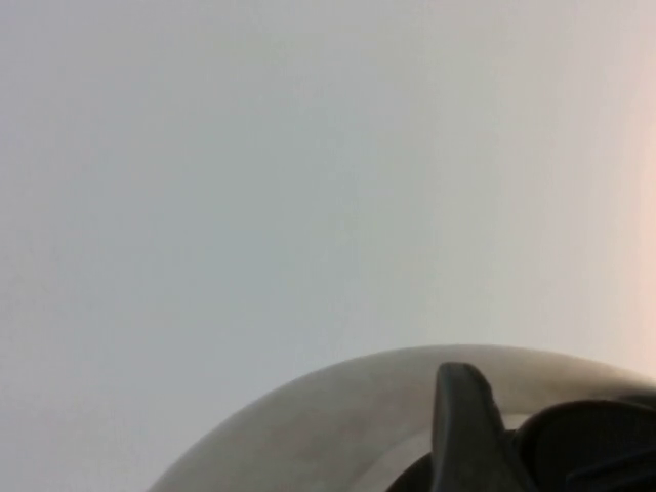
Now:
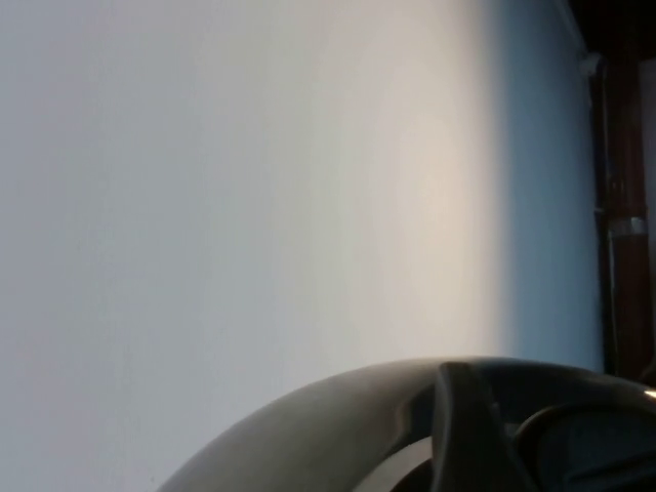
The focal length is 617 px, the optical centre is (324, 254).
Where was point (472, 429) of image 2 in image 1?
on the gripper
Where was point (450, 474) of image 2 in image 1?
on the gripper
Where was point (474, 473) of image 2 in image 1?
on the gripper
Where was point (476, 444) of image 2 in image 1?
on the gripper
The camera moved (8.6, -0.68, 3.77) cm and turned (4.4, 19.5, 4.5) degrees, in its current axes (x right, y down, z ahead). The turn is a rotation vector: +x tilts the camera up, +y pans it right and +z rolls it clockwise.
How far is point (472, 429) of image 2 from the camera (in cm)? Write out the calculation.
Same point in image 1: it moves with the camera, so can't triangulate
Depth ≈ 8.7 cm
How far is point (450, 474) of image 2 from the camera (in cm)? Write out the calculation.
Same point in image 1: it moves with the camera, so can't triangulate
Depth ≈ 7.7 cm
